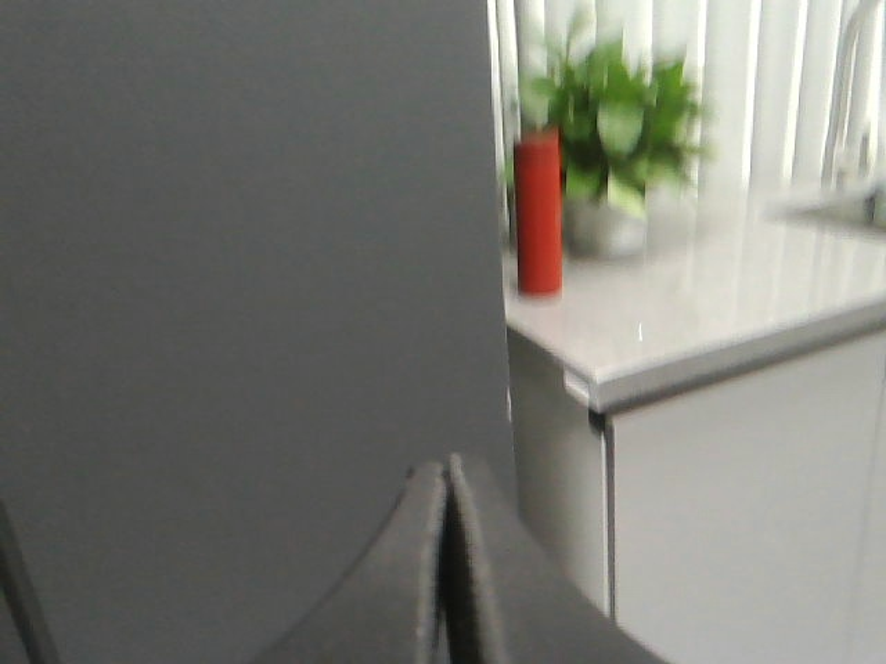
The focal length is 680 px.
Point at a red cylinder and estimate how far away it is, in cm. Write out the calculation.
Location: (536, 152)
Endpoints: (517, 213), (561, 211)
Size in pixels = √((561 − 517)² + (213 − 211)²) = 44 px
True size ≈ 6.6 cm
Depth = focal length × true size / size in pixels = 680 × 6.6 / 44 = 102.0 cm
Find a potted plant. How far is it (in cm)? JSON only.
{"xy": [626, 118], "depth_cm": 106.3}
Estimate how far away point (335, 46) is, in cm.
49.6
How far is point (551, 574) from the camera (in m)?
0.08
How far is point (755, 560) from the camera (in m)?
0.98
